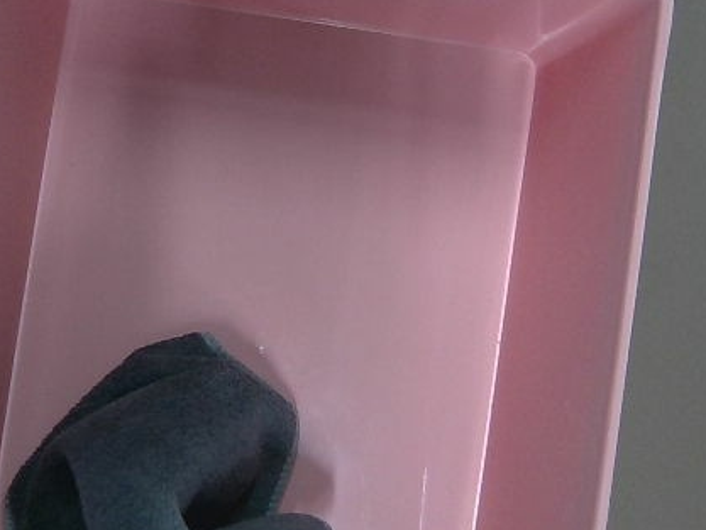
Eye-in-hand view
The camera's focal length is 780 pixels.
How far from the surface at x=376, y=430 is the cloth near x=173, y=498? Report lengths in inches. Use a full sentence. The distance separating the cloth near x=173, y=498 and the surface at x=376, y=430 is roughly 4.8 inches.
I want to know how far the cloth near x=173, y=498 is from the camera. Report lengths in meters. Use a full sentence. Along the camera's viewing axis, the cloth near x=173, y=498 is 0.281 meters out.
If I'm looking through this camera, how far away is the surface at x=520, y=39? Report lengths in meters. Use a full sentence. The camera sees the surface at x=520, y=39 at a depth of 0.356 meters.
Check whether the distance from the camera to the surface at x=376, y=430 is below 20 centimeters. No
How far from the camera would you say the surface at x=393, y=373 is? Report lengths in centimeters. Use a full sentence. The surface at x=393, y=373 appears at a camera distance of 37.5 centimeters.
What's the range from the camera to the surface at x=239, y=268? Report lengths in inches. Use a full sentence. The depth of the surface at x=239, y=268 is 14.3 inches.
